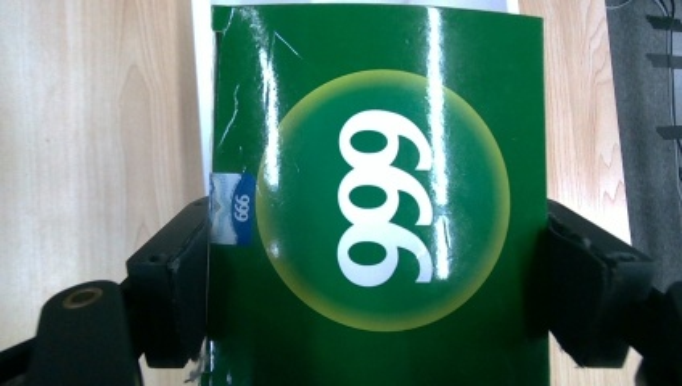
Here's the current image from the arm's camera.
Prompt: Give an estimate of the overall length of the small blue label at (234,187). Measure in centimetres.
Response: That's around 1.5 centimetres.

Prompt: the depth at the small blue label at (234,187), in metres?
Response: The depth is 0.076 metres.

